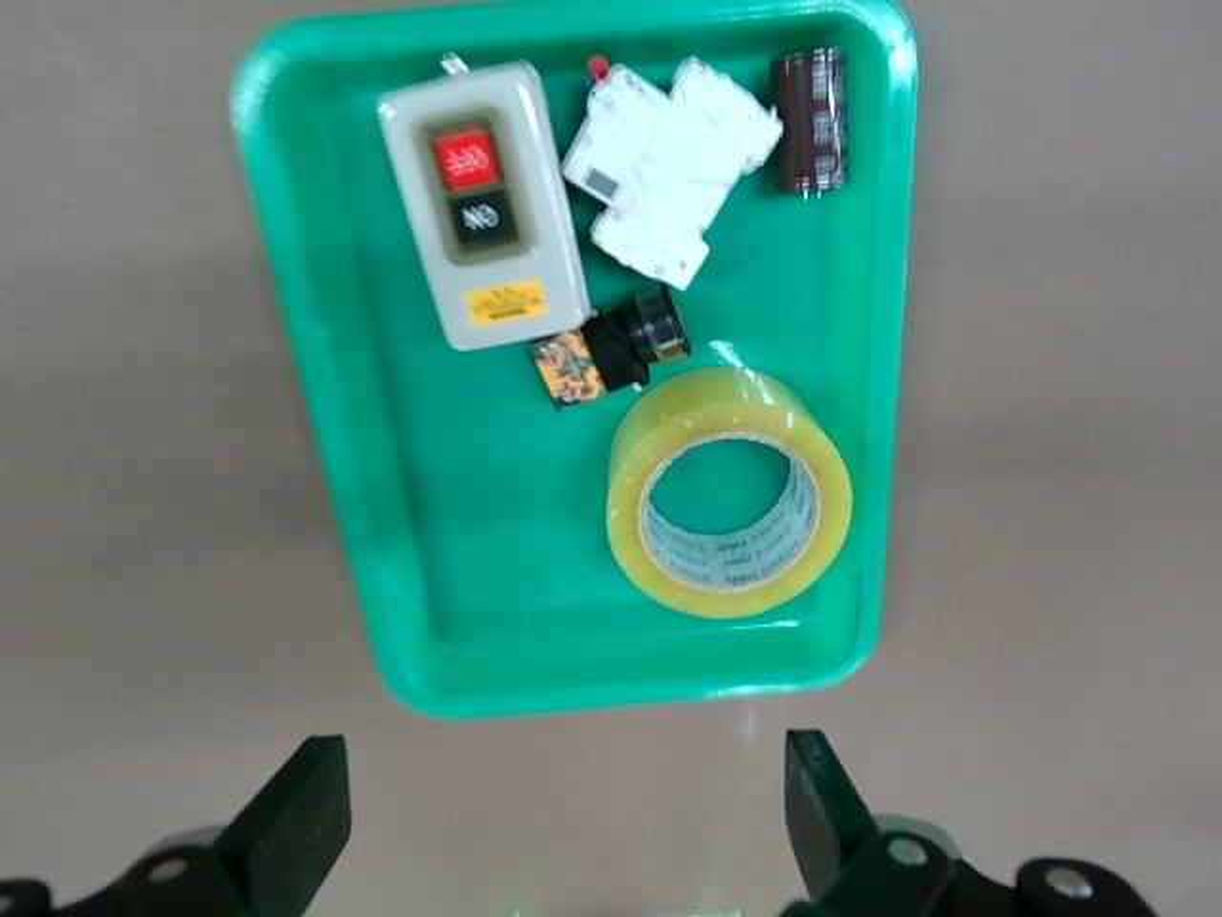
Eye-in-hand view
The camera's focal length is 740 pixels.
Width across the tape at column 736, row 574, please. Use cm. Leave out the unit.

10.8

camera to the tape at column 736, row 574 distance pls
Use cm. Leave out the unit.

35.9

